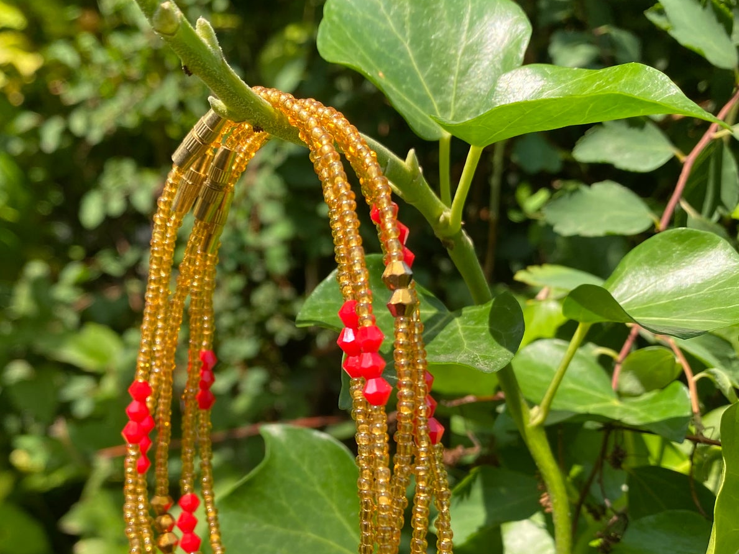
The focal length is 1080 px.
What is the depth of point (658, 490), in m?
0.195
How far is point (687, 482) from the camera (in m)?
0.193
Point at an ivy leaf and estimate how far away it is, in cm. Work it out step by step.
Pixel: (468, 54)
Opposite edges: (329, 4), (709, 119)
Size in pixels = √((709 - 329)² + (119 - 4)²) = 397 px
Real size ≈ 6.5 cm
Distance from the camera = focal length × real size / size in pixels = 1080 × 6.5 / 397 = 17.7 cm
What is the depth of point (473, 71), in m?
0.176
